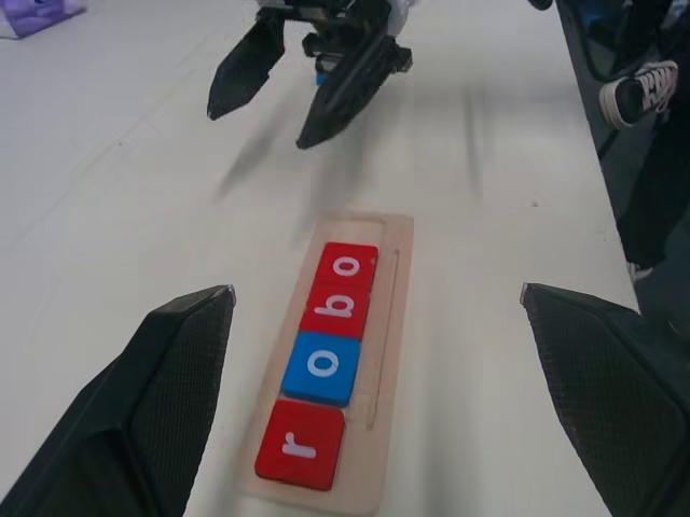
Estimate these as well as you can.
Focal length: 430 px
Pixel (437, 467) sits 17 centimetres from the camera.
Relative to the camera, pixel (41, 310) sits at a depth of 24 centimetres.
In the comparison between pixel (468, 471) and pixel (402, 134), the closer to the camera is pixel (468, 471).
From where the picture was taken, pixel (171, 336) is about 7 centimetres away.
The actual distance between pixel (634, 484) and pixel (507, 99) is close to 35 centimetres.
